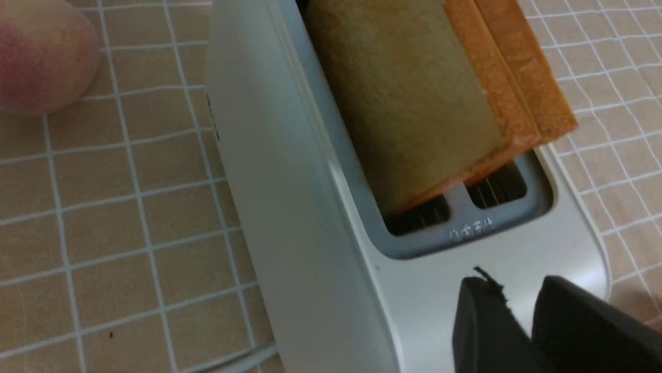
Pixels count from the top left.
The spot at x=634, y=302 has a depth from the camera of 15.1 inches.
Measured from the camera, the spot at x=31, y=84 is 10.5 inches away.
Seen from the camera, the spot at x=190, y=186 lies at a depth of 12.5 inches.
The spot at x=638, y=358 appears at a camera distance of 3.3 inches.
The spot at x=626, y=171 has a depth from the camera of 17.4 inches.
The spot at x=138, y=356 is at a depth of 10.6 inches.
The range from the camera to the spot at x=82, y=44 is 11.0 inches.
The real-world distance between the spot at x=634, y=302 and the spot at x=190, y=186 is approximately 14.3 inches.
